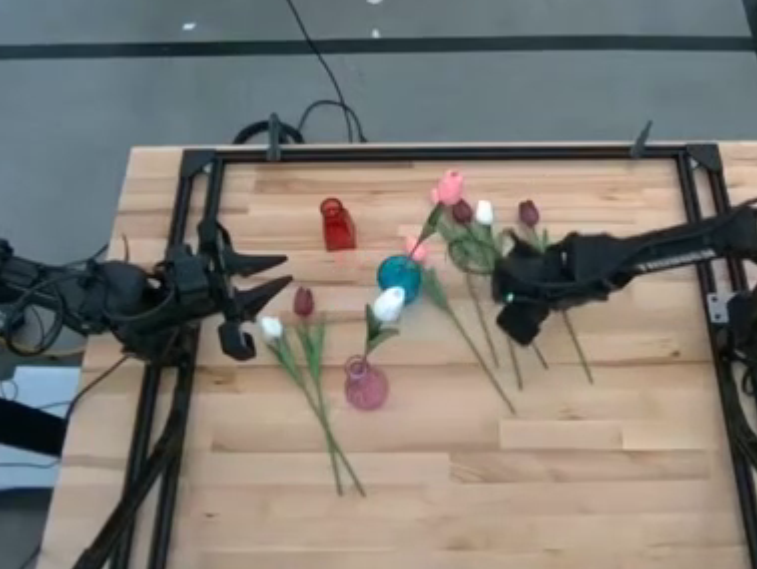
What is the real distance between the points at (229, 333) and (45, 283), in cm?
27.2
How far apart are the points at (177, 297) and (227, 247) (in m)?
0.086
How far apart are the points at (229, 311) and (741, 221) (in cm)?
60.6
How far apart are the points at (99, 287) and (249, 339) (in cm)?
18.7
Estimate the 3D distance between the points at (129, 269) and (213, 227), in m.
0.122
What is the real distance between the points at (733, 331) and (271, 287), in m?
0.655
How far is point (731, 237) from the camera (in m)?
0.685
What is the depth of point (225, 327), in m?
0.773
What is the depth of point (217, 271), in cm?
81.6
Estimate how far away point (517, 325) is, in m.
0.944
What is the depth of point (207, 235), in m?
0.820
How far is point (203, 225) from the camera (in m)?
0.826
